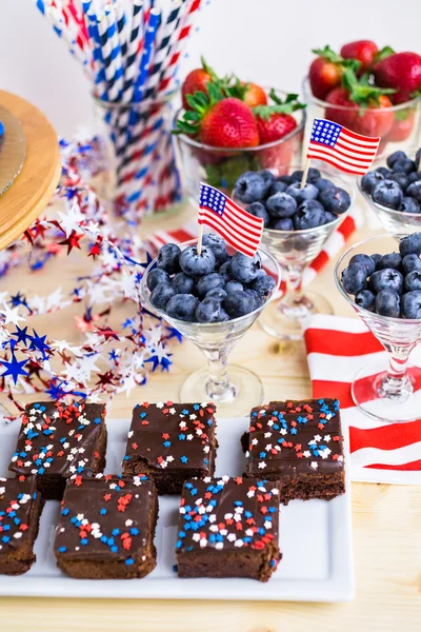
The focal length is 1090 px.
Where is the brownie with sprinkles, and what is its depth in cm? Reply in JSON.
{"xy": [228, 529], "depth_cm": 58.1}
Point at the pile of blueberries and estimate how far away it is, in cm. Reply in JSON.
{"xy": [207, 282], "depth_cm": 62.6}
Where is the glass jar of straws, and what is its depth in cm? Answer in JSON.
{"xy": [137, 157], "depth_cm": 82.8}
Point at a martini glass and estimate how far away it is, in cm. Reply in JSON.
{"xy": [217, 351], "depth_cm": 66.6}
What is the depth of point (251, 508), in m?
0.589
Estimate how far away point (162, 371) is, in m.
0.725
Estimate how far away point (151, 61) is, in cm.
78.0
